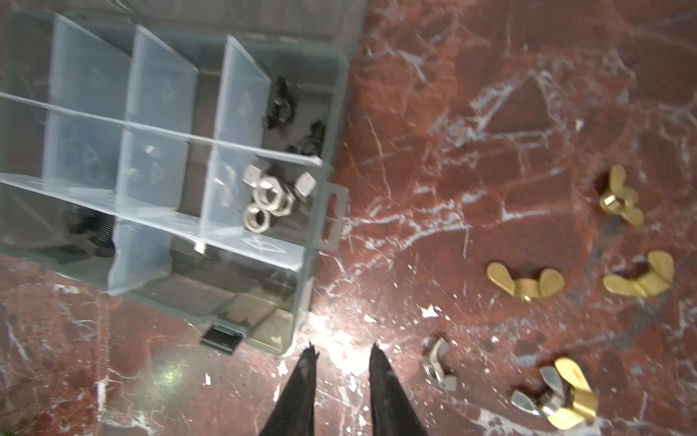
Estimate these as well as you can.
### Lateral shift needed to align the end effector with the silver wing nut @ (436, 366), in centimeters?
7.6 centimeters right

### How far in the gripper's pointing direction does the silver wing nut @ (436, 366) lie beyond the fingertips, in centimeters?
5.9 centimeters

